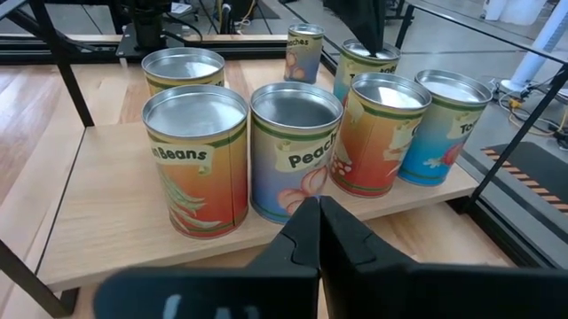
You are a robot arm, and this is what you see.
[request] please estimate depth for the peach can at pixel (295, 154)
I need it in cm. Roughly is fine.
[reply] 20
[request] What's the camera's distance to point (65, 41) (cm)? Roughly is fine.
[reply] 53
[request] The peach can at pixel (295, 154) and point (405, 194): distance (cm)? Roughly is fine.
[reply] 15
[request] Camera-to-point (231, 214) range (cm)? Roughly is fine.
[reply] 22
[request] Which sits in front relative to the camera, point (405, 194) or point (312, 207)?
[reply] point (312, 207)
